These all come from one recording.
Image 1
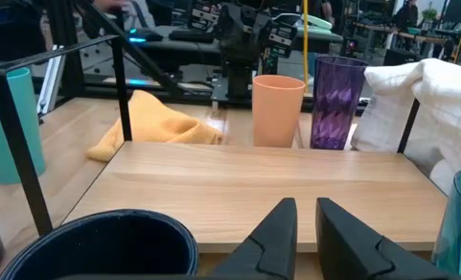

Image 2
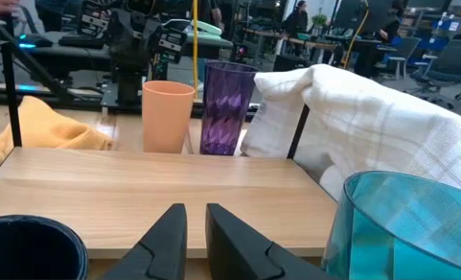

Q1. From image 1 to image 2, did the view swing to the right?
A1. yes

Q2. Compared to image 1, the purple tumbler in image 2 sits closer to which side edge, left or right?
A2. left

